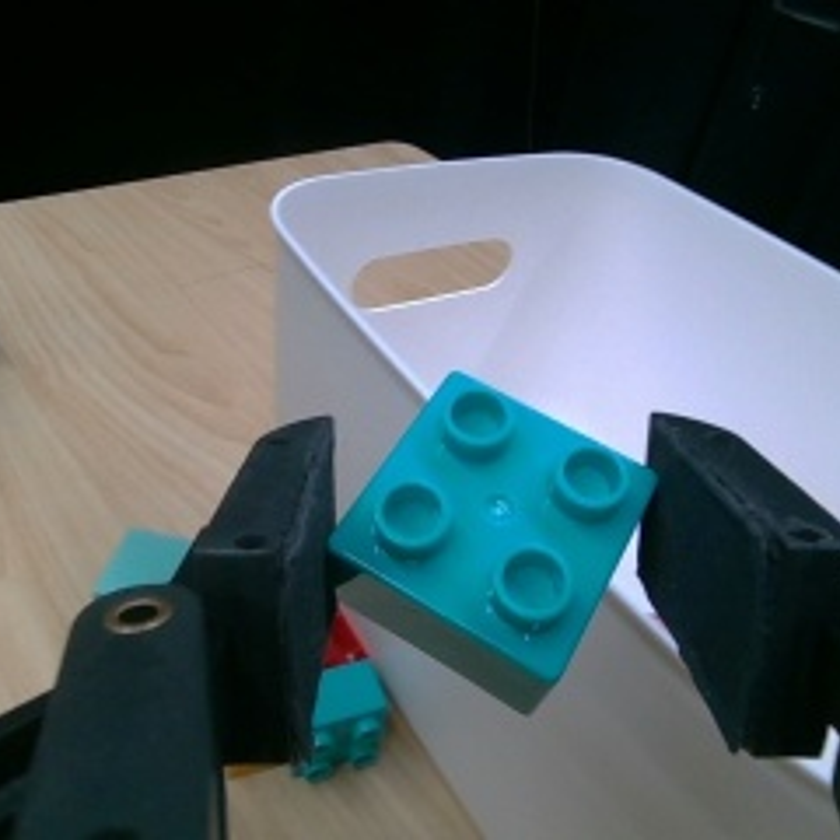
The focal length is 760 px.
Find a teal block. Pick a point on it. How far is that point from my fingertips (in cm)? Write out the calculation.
Where the fingertips would meet: pixel (485, 464), depth ≈ 11.2 cm
Teal block: pixel (495, 512), depth ≈ 9.1 cm
Forward = object depth - fingertip depth = 9.1 - 11.2 = -2.1 cm
Right of the fingertips ≈ -0.1 cm
Down from the fingertips ≈ 0.5 cm
Distance = sqrt(forward^2 + right^2 + down^2) = sqrt((-2.1)^2 + (-0.1)^2 + 0.5^2) = 2.2 cm
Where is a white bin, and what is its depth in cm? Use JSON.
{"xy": [656, 309], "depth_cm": 34.4}
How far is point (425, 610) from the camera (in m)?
0.09
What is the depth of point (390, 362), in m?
0.19
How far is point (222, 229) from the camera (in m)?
0.54
